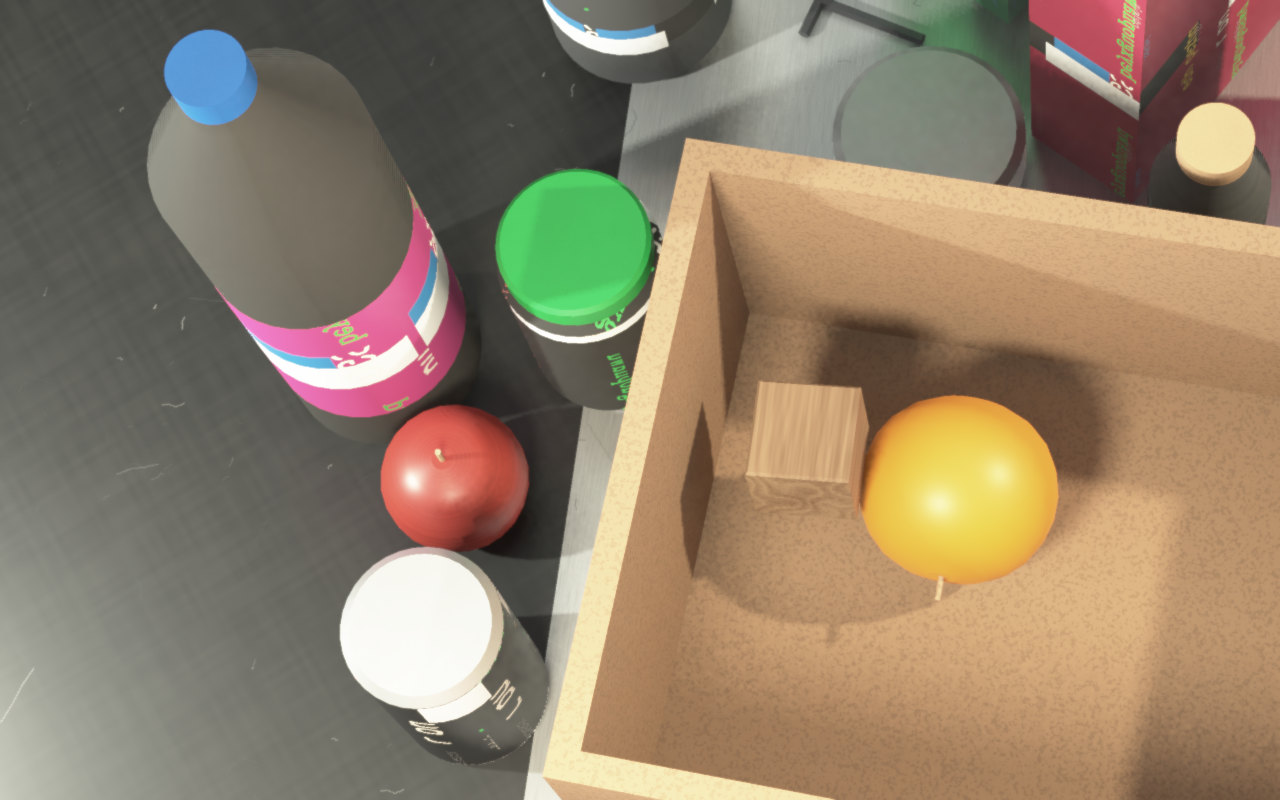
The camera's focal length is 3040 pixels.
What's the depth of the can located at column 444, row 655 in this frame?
1.20 m
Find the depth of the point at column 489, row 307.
1.38 m
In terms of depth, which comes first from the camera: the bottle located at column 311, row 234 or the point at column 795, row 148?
The bottle located at column 311, row 234
